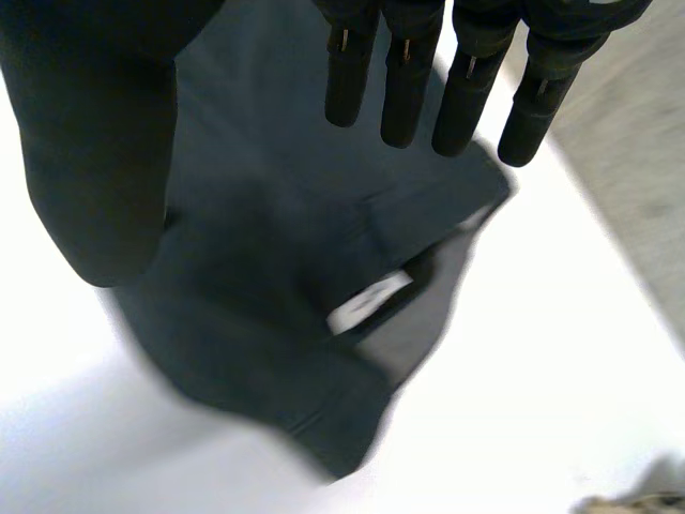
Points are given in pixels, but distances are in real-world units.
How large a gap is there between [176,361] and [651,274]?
0.682 m

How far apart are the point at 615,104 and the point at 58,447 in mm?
771

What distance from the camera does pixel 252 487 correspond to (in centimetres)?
22.6

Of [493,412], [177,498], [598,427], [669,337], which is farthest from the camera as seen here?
[669,337]

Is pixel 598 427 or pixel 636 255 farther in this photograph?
pixel 636 255

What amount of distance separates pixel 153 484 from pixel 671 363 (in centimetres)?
66.7

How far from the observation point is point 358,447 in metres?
0.265

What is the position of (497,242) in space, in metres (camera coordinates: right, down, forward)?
(0.177, -0.012, 0.472)

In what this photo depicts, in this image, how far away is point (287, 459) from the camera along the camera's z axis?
0.796 ft

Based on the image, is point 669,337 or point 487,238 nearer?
point 487,238

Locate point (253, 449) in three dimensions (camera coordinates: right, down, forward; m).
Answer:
(-0.048, 0.110, 0.236)

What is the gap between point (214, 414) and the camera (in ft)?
0.769

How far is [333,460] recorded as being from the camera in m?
0.255

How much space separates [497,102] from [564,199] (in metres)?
0.190

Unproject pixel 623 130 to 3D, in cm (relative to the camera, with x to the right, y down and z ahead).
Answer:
(42.9, -18.6, 62.9)

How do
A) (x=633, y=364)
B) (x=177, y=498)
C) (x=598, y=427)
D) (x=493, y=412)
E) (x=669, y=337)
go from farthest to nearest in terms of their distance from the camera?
(x=669, y=337), (x=633, y=364), (x=598, y=427), (x=493, y=412), (x=177, y=498)

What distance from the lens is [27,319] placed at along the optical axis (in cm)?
20.9

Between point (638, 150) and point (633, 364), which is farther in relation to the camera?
point (638, 150)

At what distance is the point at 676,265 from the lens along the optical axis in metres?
0.601

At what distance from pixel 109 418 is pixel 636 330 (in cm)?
62.7

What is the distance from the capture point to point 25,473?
18.7cm

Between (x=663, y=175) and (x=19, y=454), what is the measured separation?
76.2 cm

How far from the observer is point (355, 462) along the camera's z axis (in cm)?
26.2
